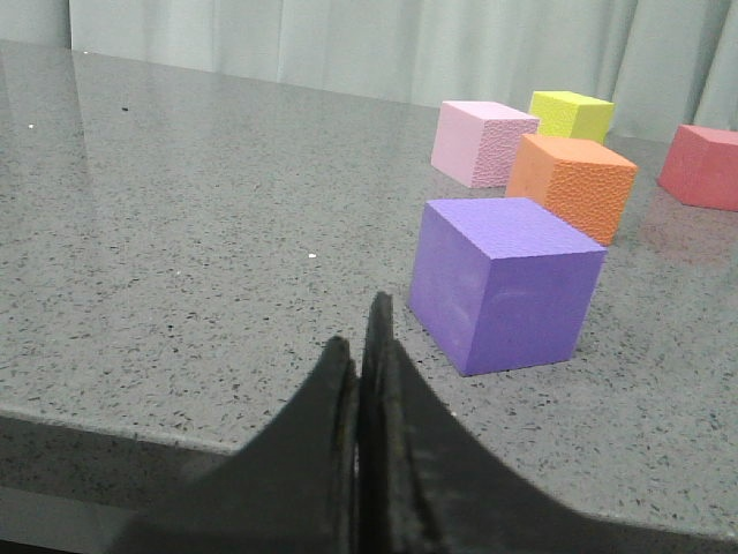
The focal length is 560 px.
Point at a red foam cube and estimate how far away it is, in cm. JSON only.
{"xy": [700, 166], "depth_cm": 50.2}
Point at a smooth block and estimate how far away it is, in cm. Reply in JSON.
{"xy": [505, 274], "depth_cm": 23.0}
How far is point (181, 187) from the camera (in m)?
0.401
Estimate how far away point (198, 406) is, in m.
0.212
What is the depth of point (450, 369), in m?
0.253
